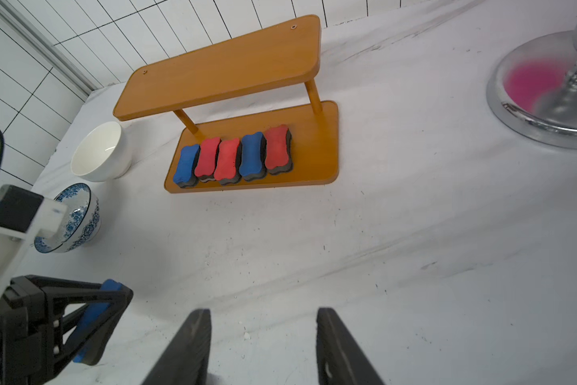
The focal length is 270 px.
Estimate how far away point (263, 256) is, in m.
0.346
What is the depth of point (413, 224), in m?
0.300
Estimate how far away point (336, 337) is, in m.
0.077
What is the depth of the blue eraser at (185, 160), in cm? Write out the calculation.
True size: about 7.1 cm
Opposite edges: (184, 187), (187, 146)
Size in pixels = sqrt((187 - 184)^2 + (187 - 146)^2) = 41 px
Distance = focal length * true size / size in pixels = 270 * 7.1 / 41 = 46.8 cm
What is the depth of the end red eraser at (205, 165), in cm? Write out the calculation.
True size: about 7.2 cm
Opposite edges: (203, 182), (210, 138)
Size in pixels = sqrt((210 - 203)^2 + (182 - 138)^2) = 45 px
Distance = focal length * true size / size in pixels = 270 * 7.2 / 45 = 43.2 cm
